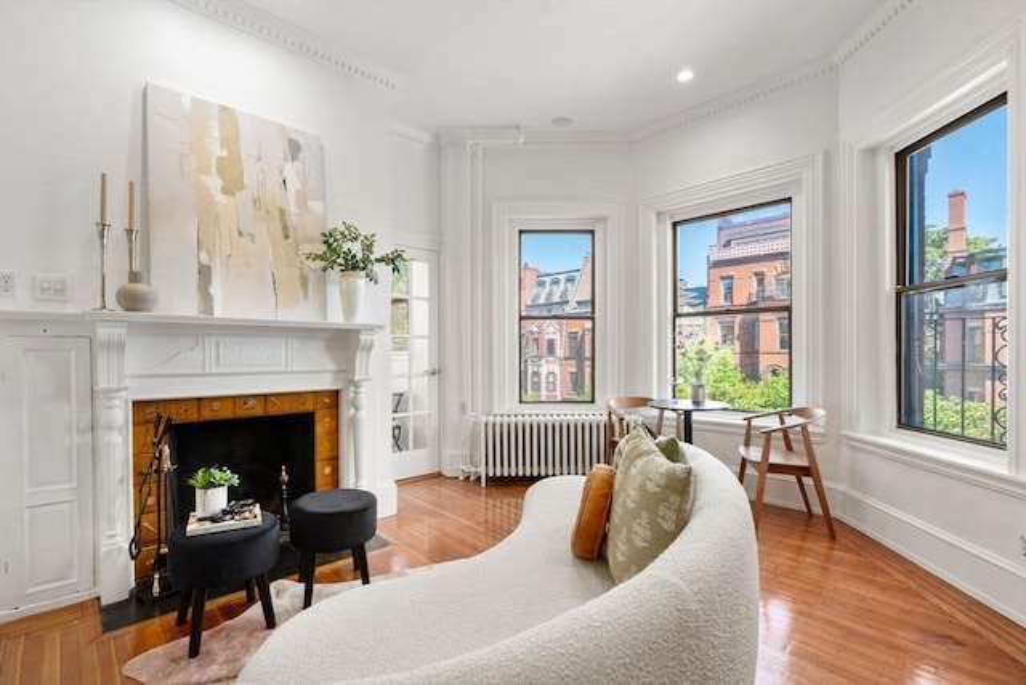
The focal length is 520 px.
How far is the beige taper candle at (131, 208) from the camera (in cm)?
252.0
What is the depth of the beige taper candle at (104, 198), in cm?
242.2
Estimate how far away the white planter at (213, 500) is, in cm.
220.1
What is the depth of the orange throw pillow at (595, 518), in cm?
171.7
